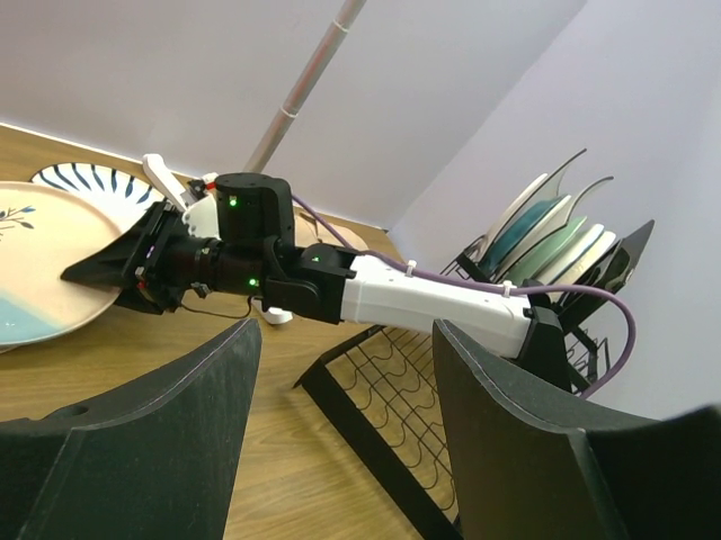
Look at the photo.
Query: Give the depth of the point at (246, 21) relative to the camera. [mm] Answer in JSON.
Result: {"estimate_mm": 667}
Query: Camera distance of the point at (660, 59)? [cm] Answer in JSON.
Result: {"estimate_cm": 83.3}
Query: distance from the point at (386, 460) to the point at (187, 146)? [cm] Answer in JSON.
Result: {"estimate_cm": 61.7}
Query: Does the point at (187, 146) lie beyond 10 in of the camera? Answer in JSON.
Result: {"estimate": true}
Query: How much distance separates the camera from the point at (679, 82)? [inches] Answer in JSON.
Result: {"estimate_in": 31.9}
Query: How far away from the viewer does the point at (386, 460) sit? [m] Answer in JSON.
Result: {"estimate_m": 0.539}
